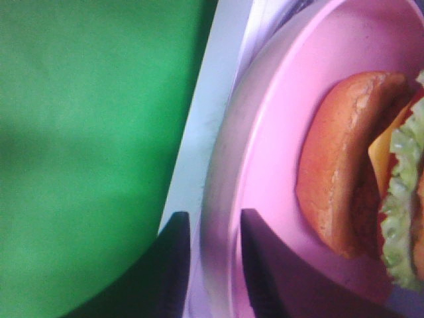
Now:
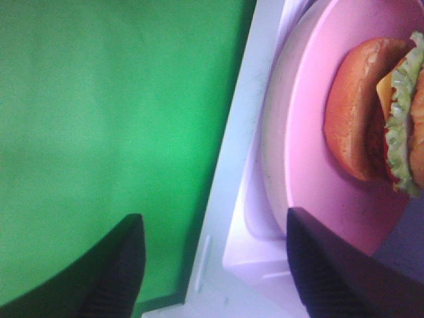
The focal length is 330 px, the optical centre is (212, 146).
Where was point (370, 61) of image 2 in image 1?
[358, 106]
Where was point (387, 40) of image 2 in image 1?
[382, 77]
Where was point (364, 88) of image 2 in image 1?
[350, 144]
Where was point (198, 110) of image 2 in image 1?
[135, 165]
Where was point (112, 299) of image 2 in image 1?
on the gripper
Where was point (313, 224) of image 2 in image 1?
on the gripper
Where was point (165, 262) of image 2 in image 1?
out of view
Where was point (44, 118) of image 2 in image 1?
out of view
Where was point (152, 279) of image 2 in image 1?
out of view
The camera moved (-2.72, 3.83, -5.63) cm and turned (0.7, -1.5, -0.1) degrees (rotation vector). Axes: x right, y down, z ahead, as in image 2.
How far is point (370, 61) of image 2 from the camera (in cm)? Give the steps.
Match in image 1: (358, 106)
Lens distortion: small
Corrected for the turn = (358, 106) rotated by (-0.7, 1.5, 0.1) degrees = (368, 110)
Shift in y = 110 - 61 = 49 px
Pixels from centre = 110 - 146 = -36 px
Depth = (focal length × move down - pixels from centre × move ahead) / shift = (330 × 3.83 - (-36) × (-5.63)) / 49 = (1263.9 - 202.68) / 49 = 1061.22 / 49 = 21.7 cm
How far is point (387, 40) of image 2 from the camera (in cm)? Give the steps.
Match in image 1: (382, 77)
Lens distortion: small
Corrected for the turn = (382, 77) rotated by (-0.7, 1.5, 0.1) degrees = (393, 81)
Shift in y = 81 - 40 = 41 px
Pixels from centre = 81 - 146 = -65 px
Depth = (focal length × move down - pixels from centre × move ahead) / shift = (330 × 3.83 - (-65) × (-5.63)) / 41 = (1263.9 - 365.95) / 41 = 897.95 / 41 = 21.9 cm
